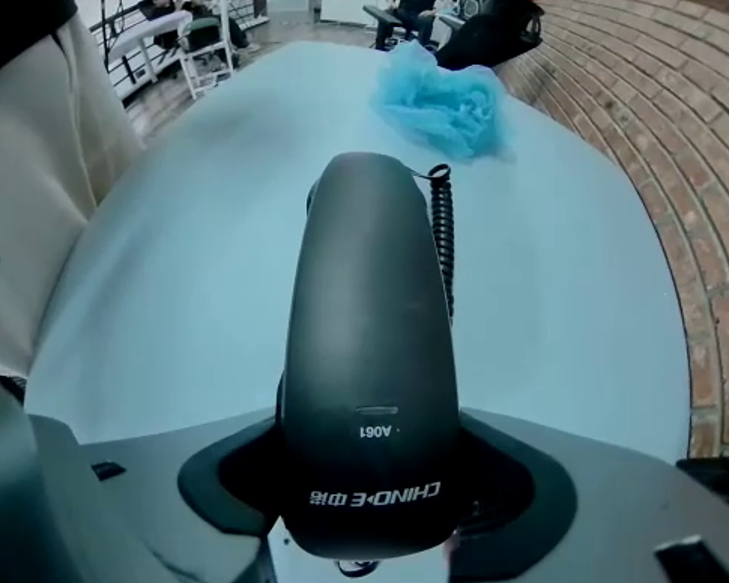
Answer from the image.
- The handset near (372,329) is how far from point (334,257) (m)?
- 0.034 m
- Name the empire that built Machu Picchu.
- The Inca Empire built Machu Picchu.
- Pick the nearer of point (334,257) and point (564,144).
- Point (334,257)
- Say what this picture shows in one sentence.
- A gripper holds a black telephone handset with a coiled cord above a pale table, with a crumpled sheer blue item near the far end.
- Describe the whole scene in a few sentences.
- A wide-angle view looks along a pale, bluish-white tabletop, with a dark handset held between the gripper's jaws in the foreground. A crumpled, translucent blue item lies toward the far end of the table. A brick surface runs along the right side, and chairs and partly visible people are in the background.
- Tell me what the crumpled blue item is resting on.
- The crumpled blue item is on the pale tabletop.
